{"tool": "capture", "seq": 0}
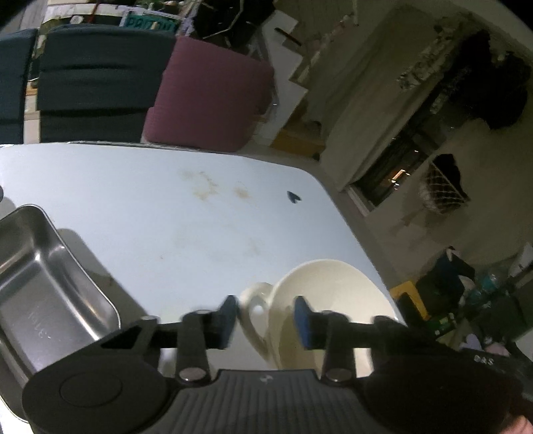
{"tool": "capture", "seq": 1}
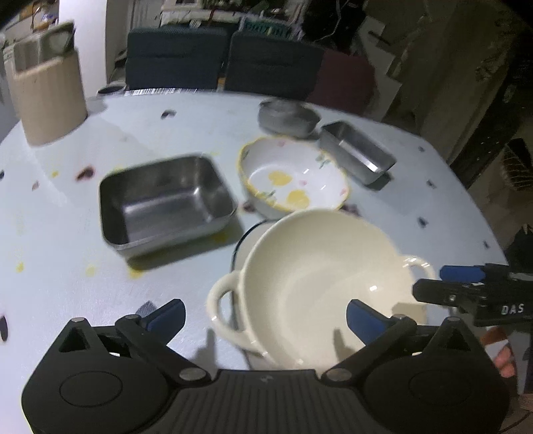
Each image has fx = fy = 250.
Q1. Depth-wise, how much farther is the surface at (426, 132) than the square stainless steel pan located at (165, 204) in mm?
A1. 1842

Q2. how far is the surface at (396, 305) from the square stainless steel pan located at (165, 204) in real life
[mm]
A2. 270

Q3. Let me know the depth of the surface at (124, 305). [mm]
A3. 191

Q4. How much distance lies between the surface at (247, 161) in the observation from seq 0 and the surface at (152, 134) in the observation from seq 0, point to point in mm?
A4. 1230

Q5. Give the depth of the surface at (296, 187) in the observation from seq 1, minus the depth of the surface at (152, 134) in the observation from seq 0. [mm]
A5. -959

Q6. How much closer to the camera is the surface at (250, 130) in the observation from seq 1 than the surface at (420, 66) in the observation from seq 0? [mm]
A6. 680

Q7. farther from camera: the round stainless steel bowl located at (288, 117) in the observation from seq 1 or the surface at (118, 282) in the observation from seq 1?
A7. round stainless steel bowl located at (288, 117) in the observation from seq 1

